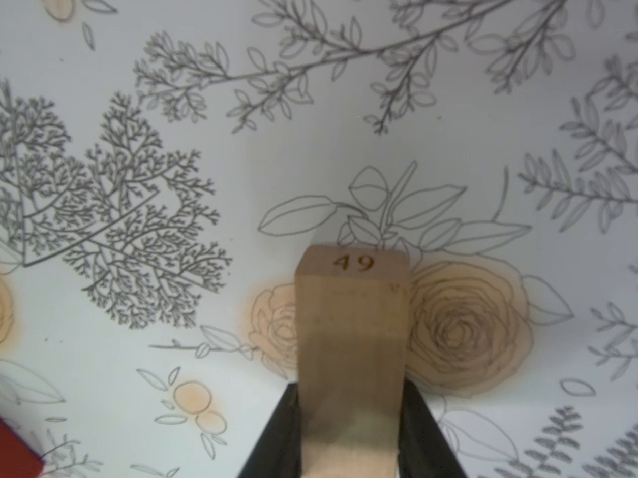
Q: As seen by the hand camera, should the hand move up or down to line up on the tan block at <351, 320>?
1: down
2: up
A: 2
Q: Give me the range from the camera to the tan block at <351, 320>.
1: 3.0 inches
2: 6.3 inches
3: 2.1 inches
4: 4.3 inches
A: 1
